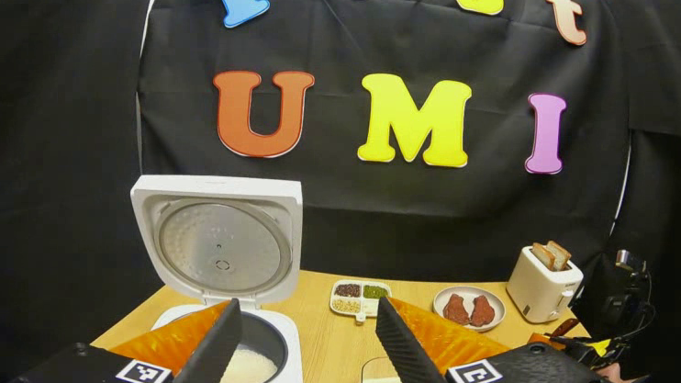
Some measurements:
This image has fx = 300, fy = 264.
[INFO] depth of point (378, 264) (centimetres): 91.8
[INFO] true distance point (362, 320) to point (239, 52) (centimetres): 88.7
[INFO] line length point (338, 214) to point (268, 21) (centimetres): 70.7
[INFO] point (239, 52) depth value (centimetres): 75.8
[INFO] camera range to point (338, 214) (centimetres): 86.9
